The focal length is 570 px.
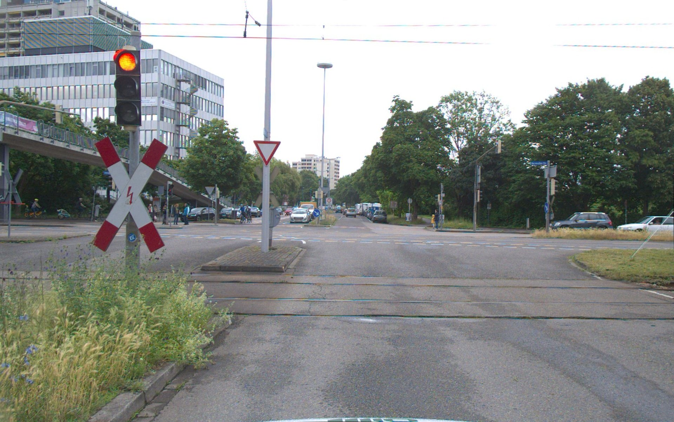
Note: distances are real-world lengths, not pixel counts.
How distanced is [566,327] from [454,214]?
64.6 m

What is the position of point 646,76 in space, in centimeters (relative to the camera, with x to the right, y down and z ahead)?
(2910, -1196, 5418)

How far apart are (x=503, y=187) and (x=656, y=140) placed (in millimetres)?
14929

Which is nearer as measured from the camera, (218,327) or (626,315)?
(218,327)

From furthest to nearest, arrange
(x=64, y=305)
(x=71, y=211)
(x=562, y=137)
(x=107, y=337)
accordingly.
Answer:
(x=71, y=211), (x=562, y=137), (x=64, y=305), (x=107, y=337)

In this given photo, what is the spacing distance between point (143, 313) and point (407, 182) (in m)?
66.5

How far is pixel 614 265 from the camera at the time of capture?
15.2 meters

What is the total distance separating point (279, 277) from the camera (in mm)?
12643

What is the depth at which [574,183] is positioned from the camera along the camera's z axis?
5454 centimetres

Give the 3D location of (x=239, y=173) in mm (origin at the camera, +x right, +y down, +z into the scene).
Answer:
(-9326, -2945, 51558)

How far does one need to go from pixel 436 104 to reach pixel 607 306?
6258 cm

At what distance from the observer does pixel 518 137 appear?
2273 inches

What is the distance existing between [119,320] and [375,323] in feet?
12.2

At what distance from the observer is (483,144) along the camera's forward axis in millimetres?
61911

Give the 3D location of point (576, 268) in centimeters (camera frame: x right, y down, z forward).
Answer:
(628, 155, 1523)

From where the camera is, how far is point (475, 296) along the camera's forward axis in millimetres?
10414

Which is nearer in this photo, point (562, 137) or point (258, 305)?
point (258, 305)

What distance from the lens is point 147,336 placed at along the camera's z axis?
4956 millimetres

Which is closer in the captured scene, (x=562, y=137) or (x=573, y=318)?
(x=573, y=318)

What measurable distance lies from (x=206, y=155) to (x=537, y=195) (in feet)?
103

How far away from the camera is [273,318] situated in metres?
7.96

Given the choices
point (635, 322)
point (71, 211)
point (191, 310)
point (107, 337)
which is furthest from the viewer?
point (71, 211)

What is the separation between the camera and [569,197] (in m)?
57.4
